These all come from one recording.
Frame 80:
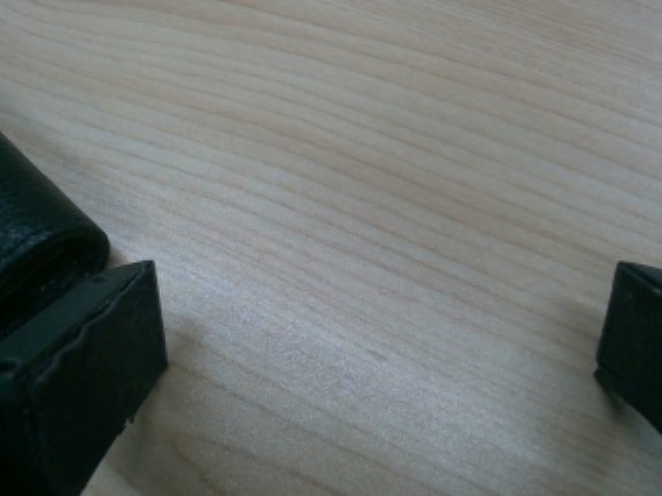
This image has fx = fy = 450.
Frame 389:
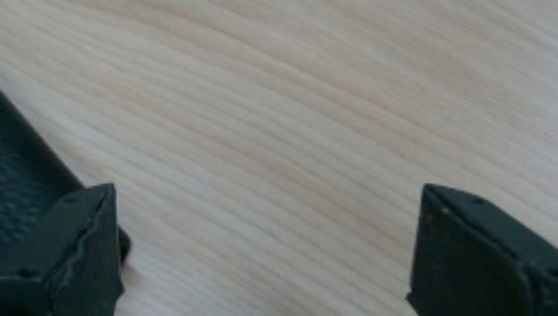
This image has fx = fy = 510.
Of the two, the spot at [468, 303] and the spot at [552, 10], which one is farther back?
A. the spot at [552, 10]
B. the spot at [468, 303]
A
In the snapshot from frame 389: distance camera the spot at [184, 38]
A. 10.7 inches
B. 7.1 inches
B
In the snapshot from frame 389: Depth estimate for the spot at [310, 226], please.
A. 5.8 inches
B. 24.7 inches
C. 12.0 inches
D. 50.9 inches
A
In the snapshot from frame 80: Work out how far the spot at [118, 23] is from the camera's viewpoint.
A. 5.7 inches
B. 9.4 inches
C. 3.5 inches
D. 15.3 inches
A
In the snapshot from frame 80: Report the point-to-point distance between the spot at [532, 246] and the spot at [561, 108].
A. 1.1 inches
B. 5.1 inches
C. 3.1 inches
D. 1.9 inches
D
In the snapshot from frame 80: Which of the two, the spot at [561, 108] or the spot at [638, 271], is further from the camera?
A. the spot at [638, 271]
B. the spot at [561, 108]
B
